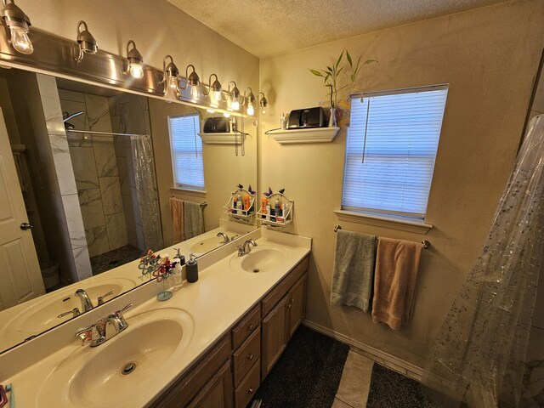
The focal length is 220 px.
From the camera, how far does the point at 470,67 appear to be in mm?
1262

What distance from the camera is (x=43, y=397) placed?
734 millimetres

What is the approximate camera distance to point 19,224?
84cm

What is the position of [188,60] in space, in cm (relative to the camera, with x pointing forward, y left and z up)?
(137, 51, 88)

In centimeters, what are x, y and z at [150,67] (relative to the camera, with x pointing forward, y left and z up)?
(118, 64, 72)

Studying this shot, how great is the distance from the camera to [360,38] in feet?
4.93

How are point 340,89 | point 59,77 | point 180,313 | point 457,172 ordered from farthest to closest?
point 340,89 > point 457,172 > point 180,313 > point 59,77

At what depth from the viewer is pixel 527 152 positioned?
109 cm

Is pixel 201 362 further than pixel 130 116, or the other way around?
pixel 130 116

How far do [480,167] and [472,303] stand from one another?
0.79 meters

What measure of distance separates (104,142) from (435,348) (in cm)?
228

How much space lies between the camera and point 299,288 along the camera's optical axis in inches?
74.0

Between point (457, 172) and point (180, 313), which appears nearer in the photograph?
point (180, 313)

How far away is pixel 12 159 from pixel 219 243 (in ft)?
3.93

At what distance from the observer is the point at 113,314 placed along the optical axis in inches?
39.5

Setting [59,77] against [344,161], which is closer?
[59,77]

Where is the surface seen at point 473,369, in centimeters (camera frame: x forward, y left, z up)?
(131, -118, -97)

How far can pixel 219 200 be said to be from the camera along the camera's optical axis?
1795 mm

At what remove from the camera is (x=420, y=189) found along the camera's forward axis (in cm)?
152

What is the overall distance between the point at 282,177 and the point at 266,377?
1.56 meters

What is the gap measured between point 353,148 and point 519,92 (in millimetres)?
880

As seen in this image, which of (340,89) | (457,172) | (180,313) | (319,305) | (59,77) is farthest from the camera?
(319,305)

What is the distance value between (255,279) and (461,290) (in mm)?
1257
